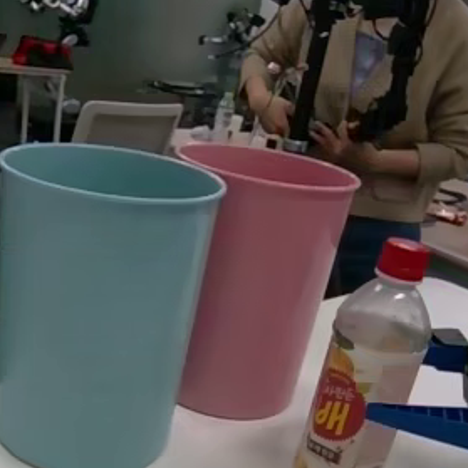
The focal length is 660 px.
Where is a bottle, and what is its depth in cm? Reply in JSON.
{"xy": [383, 339], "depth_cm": 41.7}
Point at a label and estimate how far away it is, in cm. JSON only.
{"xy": [338, 447], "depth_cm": 45.4}
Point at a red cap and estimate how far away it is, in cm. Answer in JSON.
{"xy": [401, 260], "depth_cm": 41.3}
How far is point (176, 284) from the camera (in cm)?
41.5
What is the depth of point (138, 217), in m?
0.372
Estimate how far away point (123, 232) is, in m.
0.376
